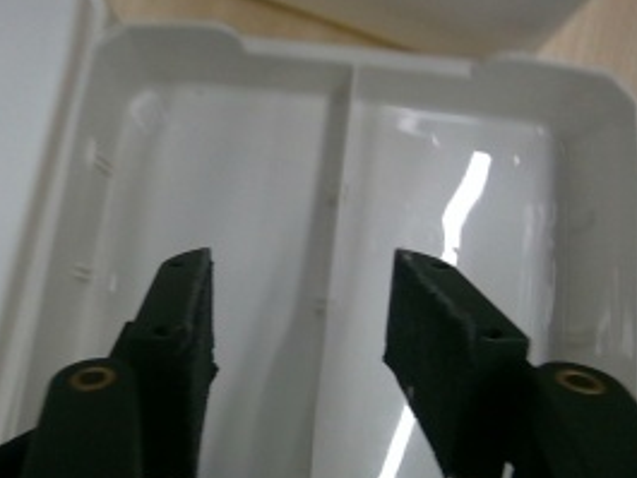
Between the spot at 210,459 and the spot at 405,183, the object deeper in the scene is the spot at 405,183.
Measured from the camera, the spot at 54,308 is six inches away.
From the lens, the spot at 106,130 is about seven inches away.
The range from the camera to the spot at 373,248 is seven inches.
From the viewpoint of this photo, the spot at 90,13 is seven inches away.
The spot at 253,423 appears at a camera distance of seven inches.
